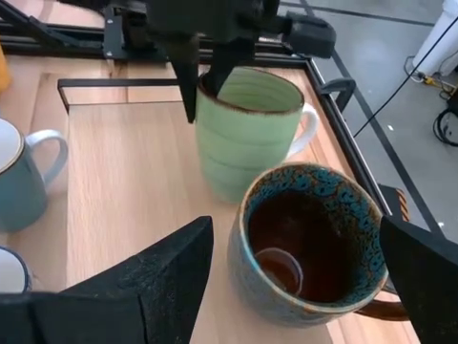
**Question:** Lateral offset direction of the green mug at pixel x=250, y=129 relative to the TCP: left or right?
**Answer:** From what I can see, left.

**Question:** How far apart are the fingertips and the dark brown mug at pixel x=301, y=243, in inches?
**Answer:** Estimated at 6.6 in.

**Question:** how far do the fingers have to go forward to get to the green mug at pixel x=250, y=129
Give it in inches.
**Answer:** About 5.7 in along the axis.

